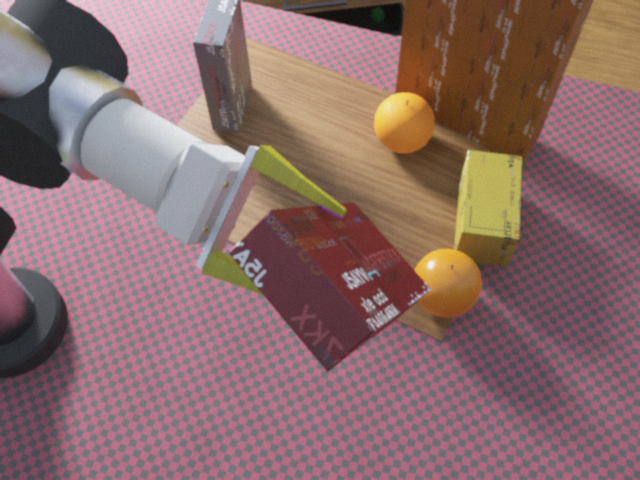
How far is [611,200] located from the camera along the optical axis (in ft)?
3.063

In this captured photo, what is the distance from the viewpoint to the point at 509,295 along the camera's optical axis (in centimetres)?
86.7

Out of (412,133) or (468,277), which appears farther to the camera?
(412,133)

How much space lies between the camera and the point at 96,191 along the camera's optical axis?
95.3 cm

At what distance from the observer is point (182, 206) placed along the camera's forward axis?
47.7 centimetres

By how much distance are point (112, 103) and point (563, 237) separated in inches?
24.19

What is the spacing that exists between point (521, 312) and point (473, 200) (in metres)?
0.146

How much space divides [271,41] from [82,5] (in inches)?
12.31

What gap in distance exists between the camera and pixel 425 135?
36.61 inches

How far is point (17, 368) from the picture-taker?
806mm

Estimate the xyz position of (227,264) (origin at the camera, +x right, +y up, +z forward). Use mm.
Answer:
(-63, -17, 491)

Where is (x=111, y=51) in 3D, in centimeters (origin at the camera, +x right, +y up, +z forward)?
(-15.7, 14.2, 54.1)

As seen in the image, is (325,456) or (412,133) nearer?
(325,456)

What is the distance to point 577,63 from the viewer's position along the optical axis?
2.164m

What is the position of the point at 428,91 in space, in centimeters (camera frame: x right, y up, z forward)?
(14.6, 20.0, 96.4)

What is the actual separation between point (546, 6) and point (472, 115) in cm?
21.4

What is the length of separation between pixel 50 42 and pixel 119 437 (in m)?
0.455

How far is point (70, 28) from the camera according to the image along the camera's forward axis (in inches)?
20.40

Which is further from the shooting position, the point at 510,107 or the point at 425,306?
the point at 510,107

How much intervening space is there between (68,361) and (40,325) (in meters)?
0.053

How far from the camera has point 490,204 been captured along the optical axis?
0.850 metres
